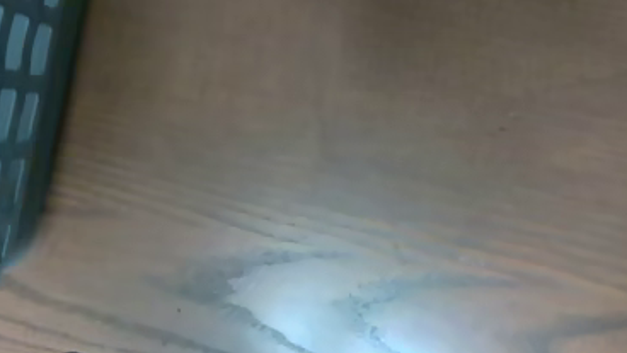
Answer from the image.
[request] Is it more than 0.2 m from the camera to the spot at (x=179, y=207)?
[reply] yes
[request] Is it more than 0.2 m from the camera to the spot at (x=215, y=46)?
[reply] yes
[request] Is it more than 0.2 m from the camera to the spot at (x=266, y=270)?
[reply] yes
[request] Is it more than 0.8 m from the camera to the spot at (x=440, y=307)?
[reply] no
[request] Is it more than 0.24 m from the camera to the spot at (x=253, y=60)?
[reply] yes
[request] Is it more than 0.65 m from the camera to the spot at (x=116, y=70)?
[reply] no
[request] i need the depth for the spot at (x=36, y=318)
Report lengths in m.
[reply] I'd estimate 0.365 m.
